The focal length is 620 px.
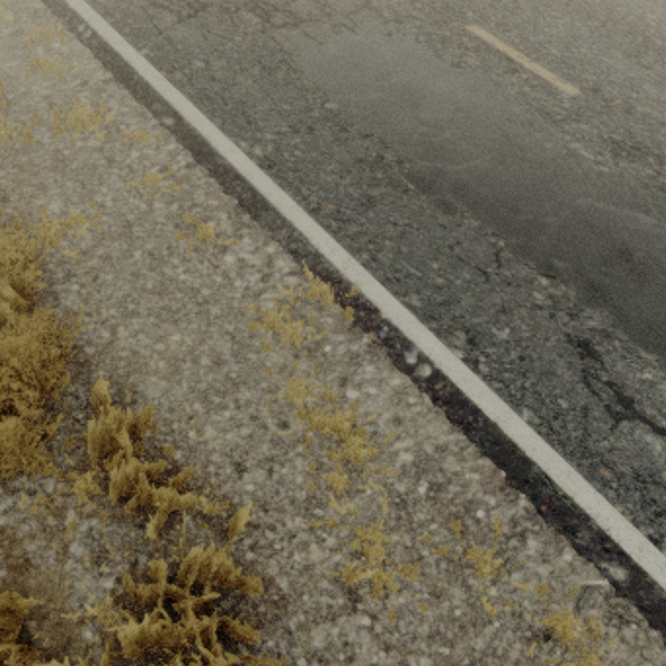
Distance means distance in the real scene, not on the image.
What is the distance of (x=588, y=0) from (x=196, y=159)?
6.05 m

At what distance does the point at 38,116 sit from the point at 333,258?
298cm

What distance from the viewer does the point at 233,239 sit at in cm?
494

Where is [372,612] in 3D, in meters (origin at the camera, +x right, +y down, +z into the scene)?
(0.21, 1.55, 3.37)

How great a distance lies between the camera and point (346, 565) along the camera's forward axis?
3396 millimetres

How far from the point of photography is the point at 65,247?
4599mm

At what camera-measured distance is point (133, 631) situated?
2.72 meters

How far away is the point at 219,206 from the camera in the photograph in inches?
207

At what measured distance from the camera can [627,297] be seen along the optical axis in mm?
5271

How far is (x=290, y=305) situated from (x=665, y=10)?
7500mm

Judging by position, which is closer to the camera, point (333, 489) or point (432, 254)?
point (333, 489)

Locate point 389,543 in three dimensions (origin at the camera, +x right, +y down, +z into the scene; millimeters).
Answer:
(318, 1255, 3669)

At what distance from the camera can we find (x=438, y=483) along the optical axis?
158 inches

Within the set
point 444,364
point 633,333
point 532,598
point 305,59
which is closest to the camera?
point 532,598

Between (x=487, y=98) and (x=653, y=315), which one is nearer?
(x=653, y=315)

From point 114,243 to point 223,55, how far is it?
273cm

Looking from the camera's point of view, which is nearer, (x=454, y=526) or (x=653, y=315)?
(x=454, y=526)

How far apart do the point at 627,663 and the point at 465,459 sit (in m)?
1.38

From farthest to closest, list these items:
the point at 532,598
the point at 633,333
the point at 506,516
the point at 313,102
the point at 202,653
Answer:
the point at 313,102
the point at 633,333
the point at 506,516
the point at 532,598
the point at 202,653

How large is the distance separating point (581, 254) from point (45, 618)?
4.74m

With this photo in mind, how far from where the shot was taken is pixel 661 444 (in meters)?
4.41

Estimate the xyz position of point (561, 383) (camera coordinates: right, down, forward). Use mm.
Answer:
(1508, 382, 4584)

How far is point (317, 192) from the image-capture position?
543cm
